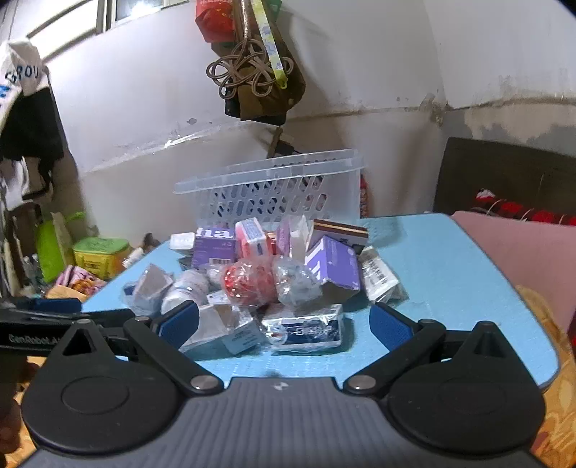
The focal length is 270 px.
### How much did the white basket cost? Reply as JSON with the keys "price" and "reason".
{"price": null, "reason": "The photo doesn't show what the basket cost."}

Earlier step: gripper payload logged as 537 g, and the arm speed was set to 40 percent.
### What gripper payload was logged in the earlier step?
537 g

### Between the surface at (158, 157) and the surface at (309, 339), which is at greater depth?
the surface at (158, 157)

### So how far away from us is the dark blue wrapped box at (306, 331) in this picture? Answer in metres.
approximately 0.198 meters

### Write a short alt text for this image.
A black gripper reaches toward a pile of small packaged items on a blue table.

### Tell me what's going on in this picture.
A gripper's two black jaws are open in front of a heap of small boxes and wrapped packages on a blue surface, with a white slotted basket behind them and a bag and coiled rope against a pale wall.

